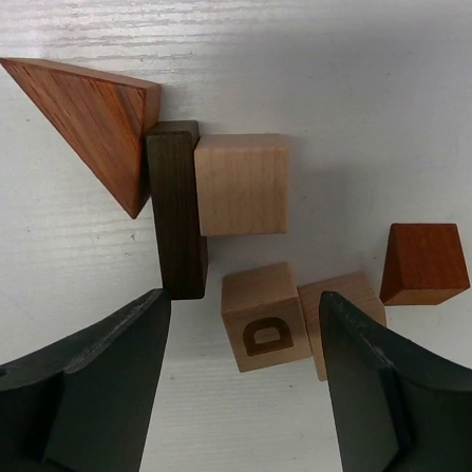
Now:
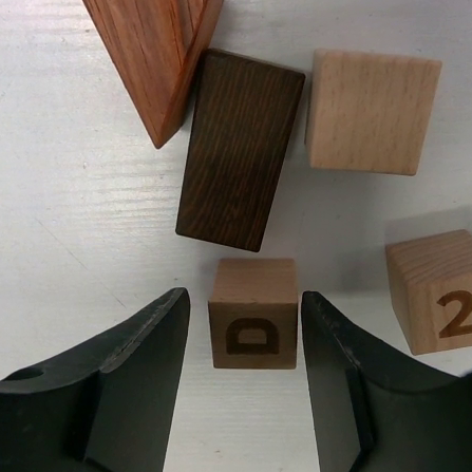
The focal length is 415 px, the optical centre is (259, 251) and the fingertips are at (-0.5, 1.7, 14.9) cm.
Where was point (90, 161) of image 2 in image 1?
[33, 225]
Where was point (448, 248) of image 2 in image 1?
[345, 288]
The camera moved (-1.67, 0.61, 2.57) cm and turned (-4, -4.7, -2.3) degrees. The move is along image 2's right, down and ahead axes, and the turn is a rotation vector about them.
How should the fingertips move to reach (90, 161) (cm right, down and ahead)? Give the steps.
In image 1: (33, 225)
Lens distortion: small
Without the rotation = (33, 225) rotated by (4, 4.7, 2.3) degrees = (76, 189)
Disparity in y = 189 − 161 = 28 px
Pixels from centre = 189 − 251 = -62 px
Depth = (focal length × move down − pixels from centre × move ahead) ÷ disparity = (415 × 0.61 − (-62) × 2.57) ÷ 28 = (253.15 − (-159.34)) ÷ 28 = 412.49 ÷ 28 = 14.7 cm
Right of the camera = (x − centre x) × depth ÷ focal length = (90 − 259) × 14.7 ÷ 415 = -6.0 cm
Down from the camera = (y − centre y) × depth ÷ focal length = (161 − 251) × 14.7 ÷ 415 = -3.2 cm
Offset = (right, down, depth) − fingertips = (-6.0, -3.2, 14.7) − (-0.5, 1.7, 14.9) = (-5.5, -4.9, -0.2) cm
Between the fingers? no
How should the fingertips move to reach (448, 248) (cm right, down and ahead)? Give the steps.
In image 1: (345, 288)
Lens distortion: small
Without the rotation = (345, 288) rotated by (4, 4.7, 2.3) degrees = (380, 264)
Disparity in x = 380 − 448 = -68 px
Pixels from centre = 380 − 259 = 121 px
Depth = (focal length × move right − pixels from centre × move ahead) ÷ disparity = (415 × (-1.67) − 121 × 2.57) ÷ (-68) = (-693.05 − 310.97) ÷ (-68) = -1004.02 ÷ (-68) = 14.8 cm
Right of the camera = (x − centre x) × depth ÷ focal length = (448 − 259) × 14.8 ÷ 415 = 6.7 cm
Down from the camera = (y − centre y) × depth ÷ focal length = (248 − 251) × 14.8 ÷ 415 = -0.1 cm
Offset = (right, down, depth) − fingertips = (6.7, -0.1, 14.8) − (-0.5, 1.7, 14.9) = (7.2, -1.8, -0.1) cm
Between the fingers? no
